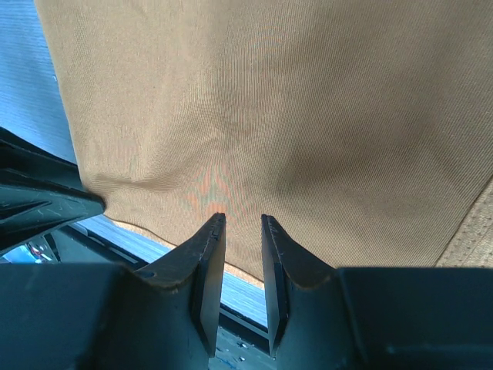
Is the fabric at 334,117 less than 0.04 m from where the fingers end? no
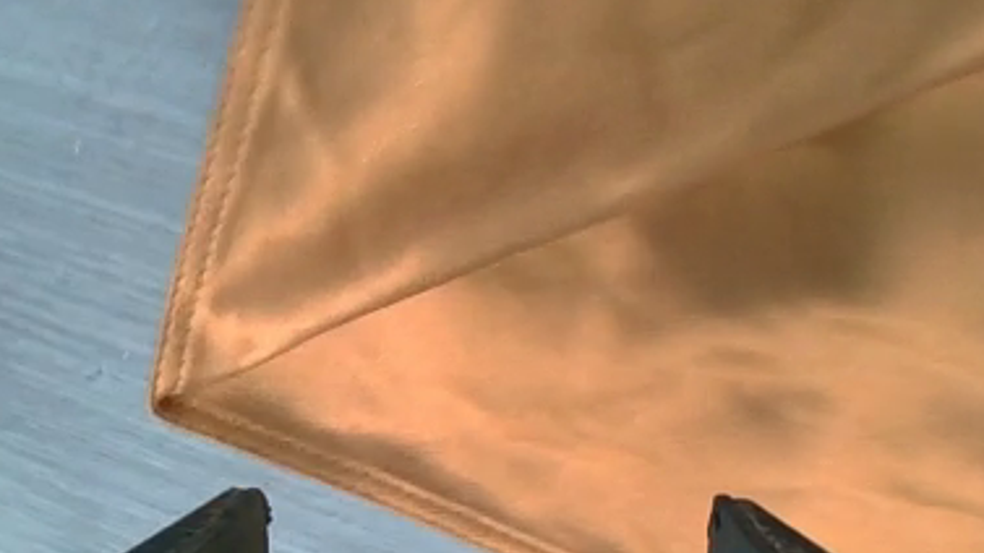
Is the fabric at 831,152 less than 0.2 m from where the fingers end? yes
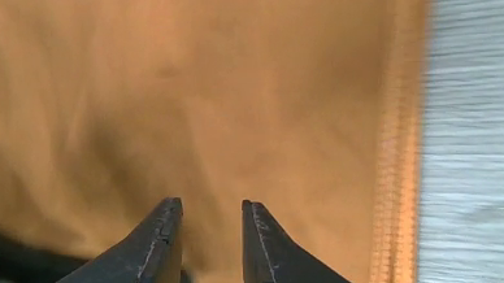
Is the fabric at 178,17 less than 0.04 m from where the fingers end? no
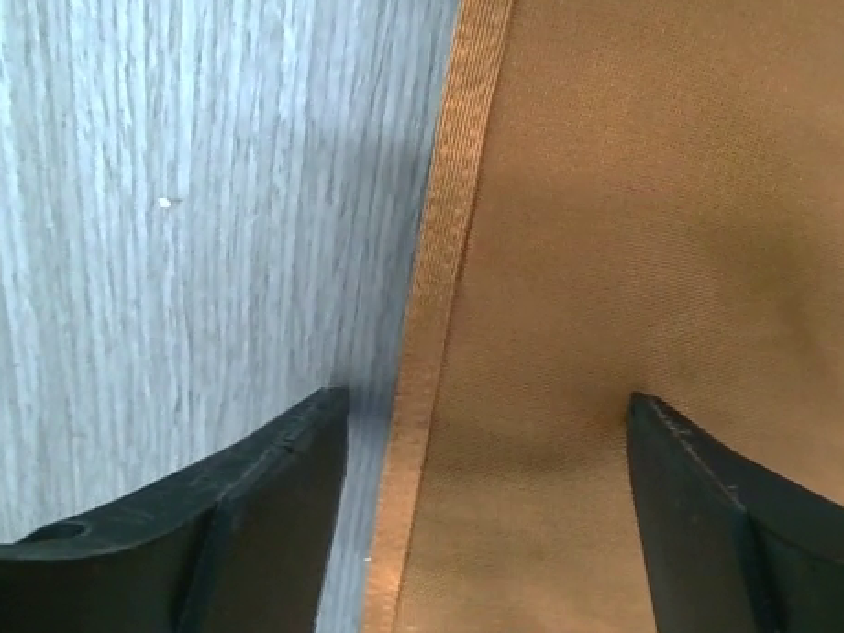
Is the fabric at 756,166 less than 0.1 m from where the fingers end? yes
